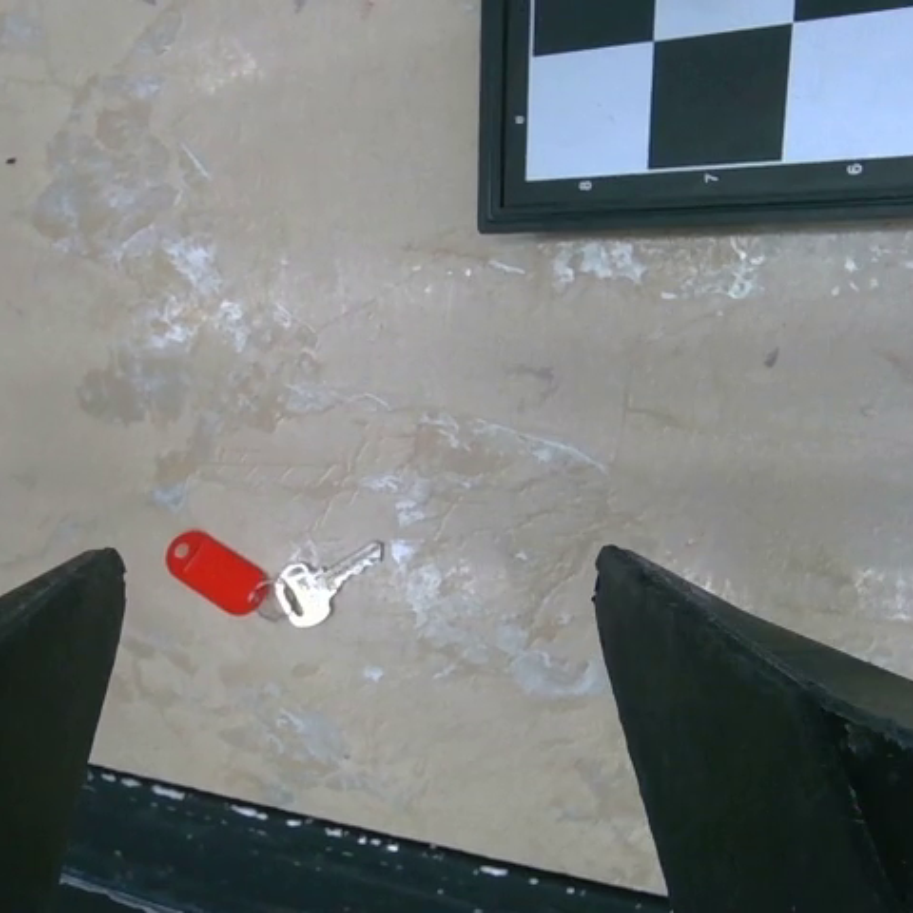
**Depth reading at the chessboard located at (685, 113)? Reply in plain English.**
About 0.234 metres.

**Would the hand remain short of the red tag located at (208, 565) following a 0.068 metres forward move along its axis? Return a boolean.**
True

**In the direction the gripper is pointing, how far off is the small silver key located at (303, 588)? Reply in plain English.**
Roughly 0.116 metres ahead of the tips.

**What's the horizontal offset of the chessboard located at (685, 113) from the tool tip in this view? Reply in plain English.**
Should be 0.095 metres to the right.

